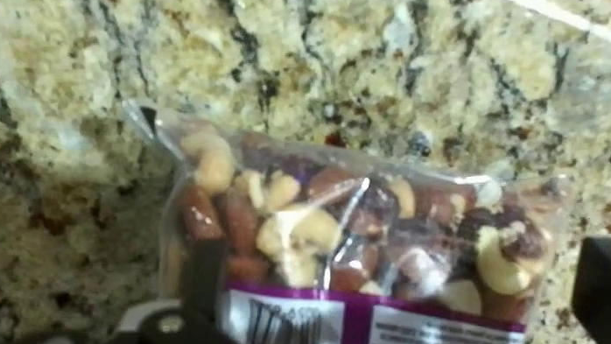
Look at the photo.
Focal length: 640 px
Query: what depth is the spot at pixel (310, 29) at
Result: 20.4 centimetres, roughly.
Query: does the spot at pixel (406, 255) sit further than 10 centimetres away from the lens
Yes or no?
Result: Yes.
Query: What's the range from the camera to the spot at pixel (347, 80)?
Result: About 20.9 centimetres from the camera.
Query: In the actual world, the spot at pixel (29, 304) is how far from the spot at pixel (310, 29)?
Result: It's about 13.7 centimetres.
